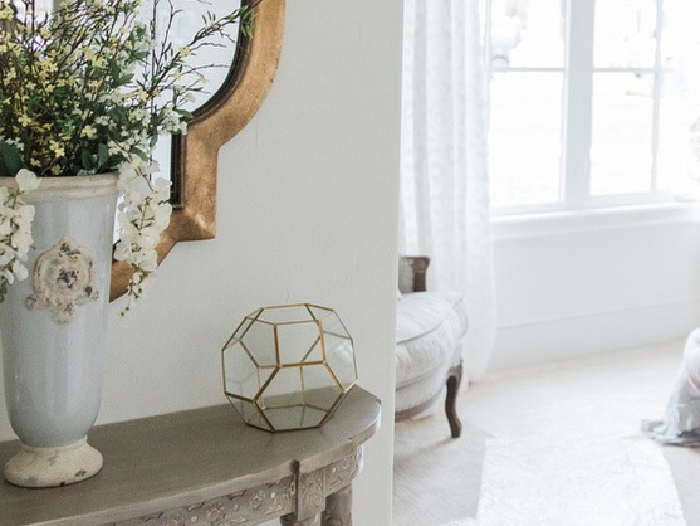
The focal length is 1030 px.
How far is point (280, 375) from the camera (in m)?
1.702
